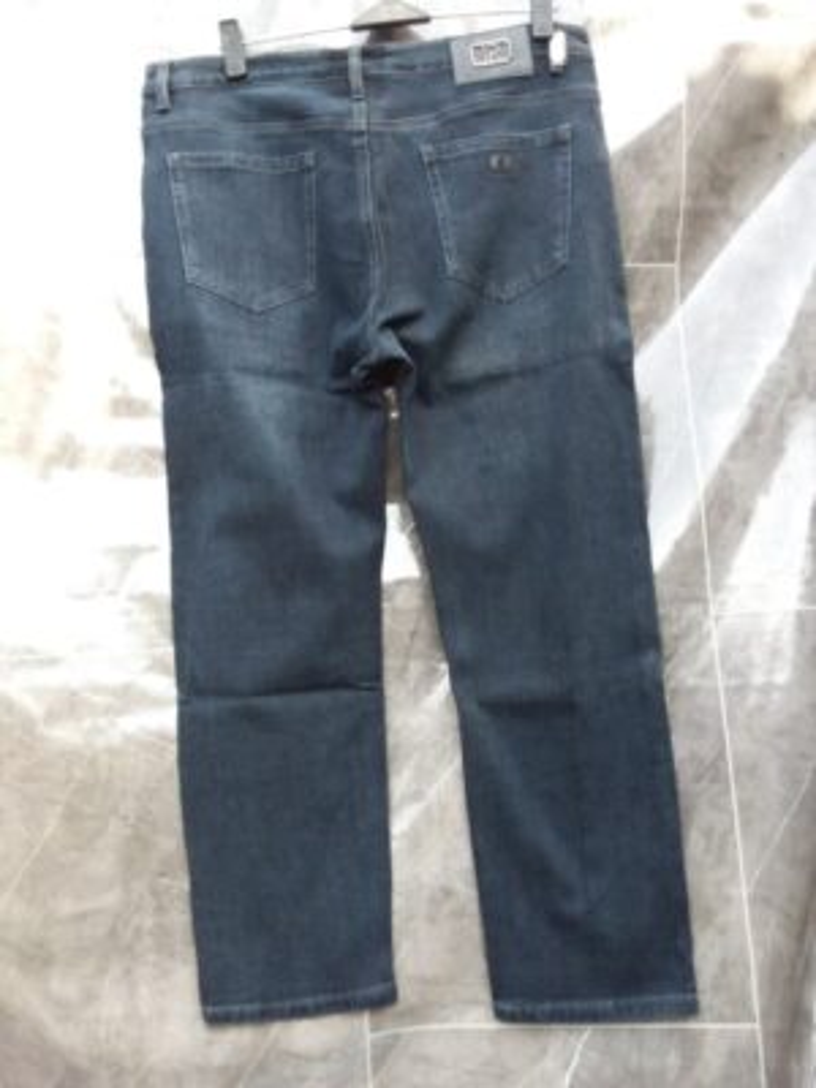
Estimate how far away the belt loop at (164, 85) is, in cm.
94.0
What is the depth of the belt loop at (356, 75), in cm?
93.0
